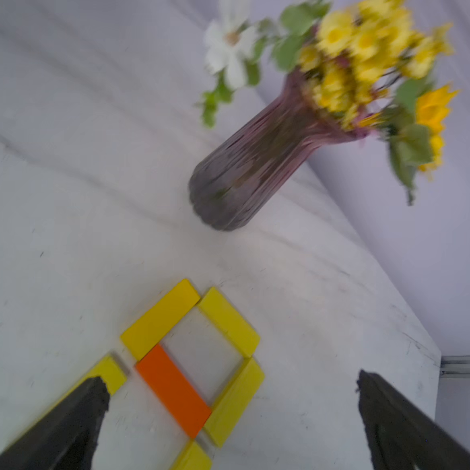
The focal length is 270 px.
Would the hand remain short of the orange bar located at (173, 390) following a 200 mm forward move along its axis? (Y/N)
N
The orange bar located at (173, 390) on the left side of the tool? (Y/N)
Y
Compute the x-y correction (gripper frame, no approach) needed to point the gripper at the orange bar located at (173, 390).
left by 59 mm and down by 165 mm
